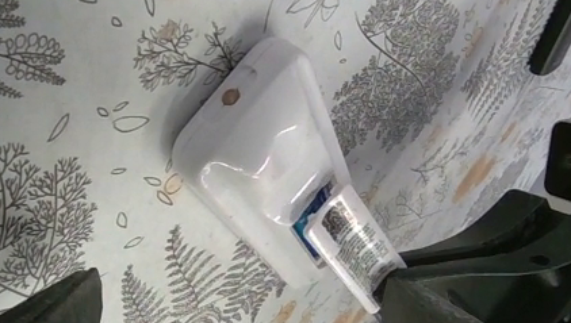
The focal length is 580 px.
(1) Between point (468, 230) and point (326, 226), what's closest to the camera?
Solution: point (326, 226)
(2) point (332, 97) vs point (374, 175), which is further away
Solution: point (374, 175)
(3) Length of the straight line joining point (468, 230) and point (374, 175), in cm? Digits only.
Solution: 5.4
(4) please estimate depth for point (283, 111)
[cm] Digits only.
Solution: 16.1
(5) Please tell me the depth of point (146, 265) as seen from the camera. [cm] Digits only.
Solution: 18.4
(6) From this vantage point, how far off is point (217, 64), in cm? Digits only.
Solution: 16.1
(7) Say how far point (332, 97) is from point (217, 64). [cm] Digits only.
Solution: 7.1
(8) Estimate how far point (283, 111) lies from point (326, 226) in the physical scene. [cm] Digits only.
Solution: 5.7
